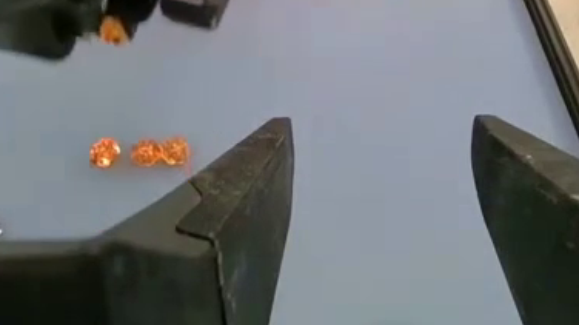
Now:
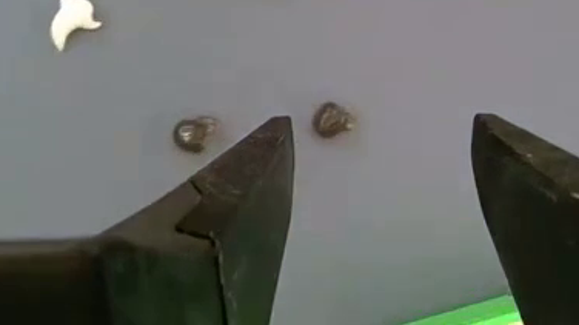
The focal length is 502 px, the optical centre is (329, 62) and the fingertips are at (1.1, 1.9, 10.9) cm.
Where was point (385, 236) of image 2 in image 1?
out of view
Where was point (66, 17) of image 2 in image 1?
out of view
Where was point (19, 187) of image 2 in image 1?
out of view
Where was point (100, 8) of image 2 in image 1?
[1, 218]
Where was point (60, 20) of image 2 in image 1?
out of view
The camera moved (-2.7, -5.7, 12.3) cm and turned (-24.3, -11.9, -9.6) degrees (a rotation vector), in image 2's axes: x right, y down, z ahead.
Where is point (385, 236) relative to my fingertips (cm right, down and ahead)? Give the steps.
In image 1: out of view, so can't triangulate
Depth: about 29.0 cm
Right of the camera = (x - centre x) * depth / focal length = (385 - 329) * 29.0 / 502 = 3.2 cm
Down from the camera = (y - centre y) * depth / focal length = (236 - 62) * 29.0 / 502 = 10.1 cm
Offset = (right, down, depth) - fingertips = (3.2, 10.1, 29.0) - (1.1, 1.9, 10.9) = (2.1, 8.2, 18.1) cm
If I closed now, would that point be between the fingertips? no
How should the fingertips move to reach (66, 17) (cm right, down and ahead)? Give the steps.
In image 1: out of view, so can't triangulate
Depth: about 28.6 cm
Right of the camera = (x - centre x) * depth / focal length = (66 - 329) * 28.6 / 502 = -15.0 cm
Down from the camera = (y - centre y) * depth / focal length = (17 - 62) * 28.6 / 502 = -2.6 cm
Offset = (right, down, depth) - fingertips = (-15.0, -2.6, 28.6) - (1.1, 1.9, 10.9) = (-16.1, -4.5, 17.7) cm
If I closed now, would that point be between the fingertips? no
